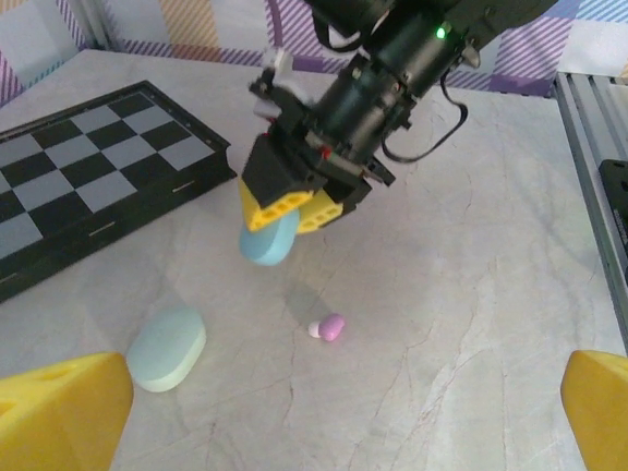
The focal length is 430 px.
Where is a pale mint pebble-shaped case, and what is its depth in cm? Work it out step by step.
Location: (164, 354)
Endpoints: (141, 330), (193, 365)
Size in the image = sqrt((193 - 141)^2 + (365 - 330)^2) = 63 px
True size ≈ 4.4 cm
Distance from the camera = focal length * true size / size in the image = 430 * 4.4 / 63 = 30.0 cm
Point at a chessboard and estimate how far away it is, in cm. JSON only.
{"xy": [93, 170], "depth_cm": 39.5}
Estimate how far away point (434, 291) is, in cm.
35.3
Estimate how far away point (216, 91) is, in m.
0.58
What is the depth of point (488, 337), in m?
0.32
